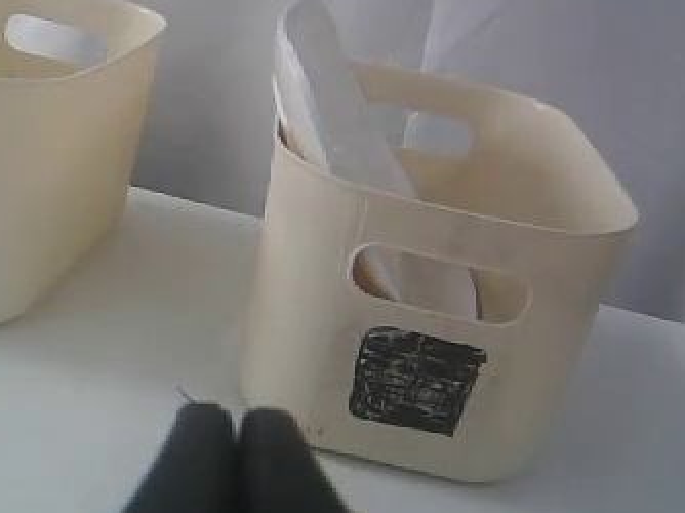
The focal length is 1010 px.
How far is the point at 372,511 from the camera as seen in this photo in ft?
1.587

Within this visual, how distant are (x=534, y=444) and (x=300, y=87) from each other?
207mm

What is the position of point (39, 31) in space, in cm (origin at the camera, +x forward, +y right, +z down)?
(74.7, -23.0, -17.2)

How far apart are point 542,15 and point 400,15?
0.106m

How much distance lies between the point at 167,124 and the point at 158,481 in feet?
2.537

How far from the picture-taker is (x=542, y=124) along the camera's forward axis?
676 millimetres

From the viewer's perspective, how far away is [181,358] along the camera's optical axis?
569 millimetres

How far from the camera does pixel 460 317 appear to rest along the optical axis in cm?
46.5

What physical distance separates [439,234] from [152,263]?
284mm

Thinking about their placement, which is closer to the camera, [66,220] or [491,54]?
[66,220]

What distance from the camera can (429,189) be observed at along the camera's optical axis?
2.363ft

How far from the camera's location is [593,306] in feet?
1.525

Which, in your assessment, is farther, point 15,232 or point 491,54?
point 491,54

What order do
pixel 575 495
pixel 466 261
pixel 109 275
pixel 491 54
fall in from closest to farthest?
pixel 466 261 → pixel 575 495 → pixel 109 275 → pixel 491 54

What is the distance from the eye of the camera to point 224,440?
0.349 ft

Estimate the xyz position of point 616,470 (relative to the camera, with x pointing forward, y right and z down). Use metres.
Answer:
(0.570, 0.145, 0.114)

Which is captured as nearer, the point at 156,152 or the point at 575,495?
the point at 575,495

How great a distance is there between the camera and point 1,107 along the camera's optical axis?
0.471 m

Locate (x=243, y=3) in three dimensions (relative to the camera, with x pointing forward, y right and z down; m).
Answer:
(0.797, -0.079, -0.203)

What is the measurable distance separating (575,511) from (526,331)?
11.4cm

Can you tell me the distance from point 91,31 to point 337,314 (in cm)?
36.4

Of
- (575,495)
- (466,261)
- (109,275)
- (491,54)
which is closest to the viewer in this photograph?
(466,261)

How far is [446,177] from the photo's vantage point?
2.354 feet
